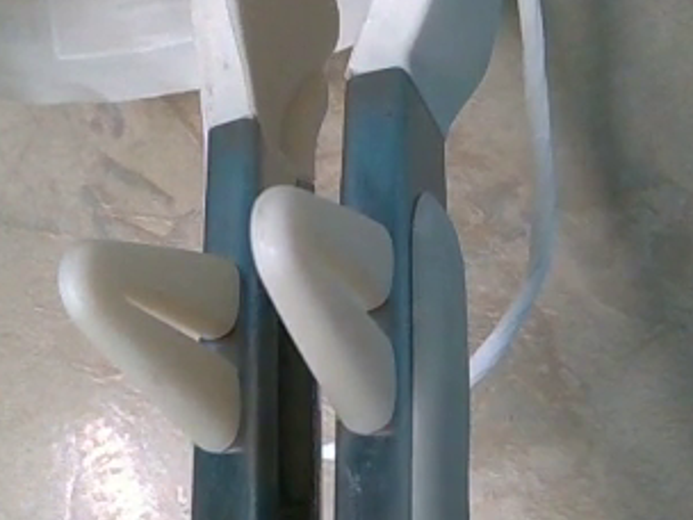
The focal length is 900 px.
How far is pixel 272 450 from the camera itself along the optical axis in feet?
0.287

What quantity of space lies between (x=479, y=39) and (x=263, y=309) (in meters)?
0.040

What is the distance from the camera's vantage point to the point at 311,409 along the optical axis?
0.092 metres

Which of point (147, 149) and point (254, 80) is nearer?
point (254, 80)

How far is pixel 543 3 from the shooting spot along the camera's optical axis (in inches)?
8.90

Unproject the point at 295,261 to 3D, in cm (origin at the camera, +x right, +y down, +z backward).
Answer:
(-0.5, 0.0, -7.9)

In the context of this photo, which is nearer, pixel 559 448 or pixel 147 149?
pixel 559 448

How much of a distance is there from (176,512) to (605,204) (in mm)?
126

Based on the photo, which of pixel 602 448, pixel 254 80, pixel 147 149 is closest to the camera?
pixel 254 80

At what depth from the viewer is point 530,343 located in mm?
209

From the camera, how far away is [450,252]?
93 mm

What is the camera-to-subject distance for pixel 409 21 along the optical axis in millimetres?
96

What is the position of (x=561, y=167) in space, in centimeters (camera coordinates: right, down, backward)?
(5.1, -2.2, -21.6)

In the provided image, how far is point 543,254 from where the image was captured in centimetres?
21.1

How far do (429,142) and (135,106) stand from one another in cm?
15.9

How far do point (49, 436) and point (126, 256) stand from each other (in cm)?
16.0

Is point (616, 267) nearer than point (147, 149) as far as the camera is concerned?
Yes

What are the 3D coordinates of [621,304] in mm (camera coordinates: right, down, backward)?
(63, 10, -207)

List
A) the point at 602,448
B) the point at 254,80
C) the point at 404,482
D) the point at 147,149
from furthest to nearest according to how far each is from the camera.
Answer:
the point at 147,149 → the point at 602,448 → the point at 254,80 → the point at 404,482

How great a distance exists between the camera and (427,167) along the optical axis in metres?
0.096

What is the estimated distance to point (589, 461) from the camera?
20.1 cm

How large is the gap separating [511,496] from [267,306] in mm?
129

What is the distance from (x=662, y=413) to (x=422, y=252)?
13.1 cm
